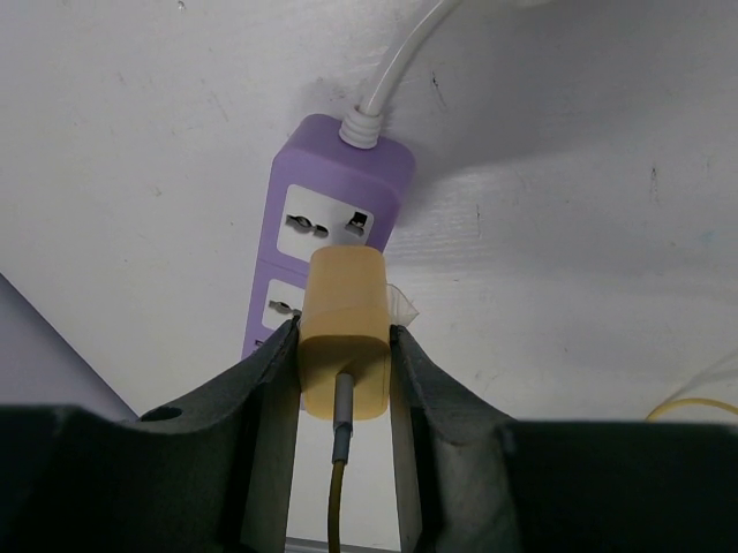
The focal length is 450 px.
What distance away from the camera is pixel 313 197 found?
0.16 metres

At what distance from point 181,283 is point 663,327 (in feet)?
0.81

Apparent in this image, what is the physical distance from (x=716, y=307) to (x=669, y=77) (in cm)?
10.4

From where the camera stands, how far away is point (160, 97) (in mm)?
183

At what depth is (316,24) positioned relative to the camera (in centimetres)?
15.2

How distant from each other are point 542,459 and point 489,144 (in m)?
0.15

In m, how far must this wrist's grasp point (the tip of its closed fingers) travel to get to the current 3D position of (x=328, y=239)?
0.04

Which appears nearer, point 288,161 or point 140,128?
point 288,161

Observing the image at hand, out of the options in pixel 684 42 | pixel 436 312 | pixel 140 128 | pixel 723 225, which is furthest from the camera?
pixel 436 312

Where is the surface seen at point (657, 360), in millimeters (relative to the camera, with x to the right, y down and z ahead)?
(140, 39, 215)

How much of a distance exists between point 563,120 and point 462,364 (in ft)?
0.45

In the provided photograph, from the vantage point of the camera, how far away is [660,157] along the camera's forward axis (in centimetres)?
15.6

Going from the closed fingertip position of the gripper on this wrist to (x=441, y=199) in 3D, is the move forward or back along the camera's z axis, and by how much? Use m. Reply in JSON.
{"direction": "forward", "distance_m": 0.036}

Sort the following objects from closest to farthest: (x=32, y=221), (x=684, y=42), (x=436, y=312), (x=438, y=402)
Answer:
(x=438, y=402), (x=684, y=42), (x=436, y=312), (x=32, y=221)

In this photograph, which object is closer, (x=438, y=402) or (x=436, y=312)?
(x=438, y=402)

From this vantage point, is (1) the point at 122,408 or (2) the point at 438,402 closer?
(2) the point at 438,402

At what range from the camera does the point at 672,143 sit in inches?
5.98

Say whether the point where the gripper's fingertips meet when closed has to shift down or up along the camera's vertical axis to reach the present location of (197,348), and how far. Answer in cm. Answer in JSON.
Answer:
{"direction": "down", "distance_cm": 2.7}

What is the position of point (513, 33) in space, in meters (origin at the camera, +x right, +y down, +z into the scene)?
(0.046, -0.078, 0.142)

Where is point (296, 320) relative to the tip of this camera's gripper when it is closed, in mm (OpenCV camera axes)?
(-18, -4, 4)

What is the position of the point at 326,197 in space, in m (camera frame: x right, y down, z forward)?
(-0.014, -0.029, 0.161)

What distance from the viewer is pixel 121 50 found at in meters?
0.17

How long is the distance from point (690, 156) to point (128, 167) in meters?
0.23

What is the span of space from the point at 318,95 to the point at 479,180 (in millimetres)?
69

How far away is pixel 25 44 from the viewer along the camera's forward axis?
0.18 m

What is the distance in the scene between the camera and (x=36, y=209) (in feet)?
0.79

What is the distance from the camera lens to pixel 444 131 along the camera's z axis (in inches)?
6.57
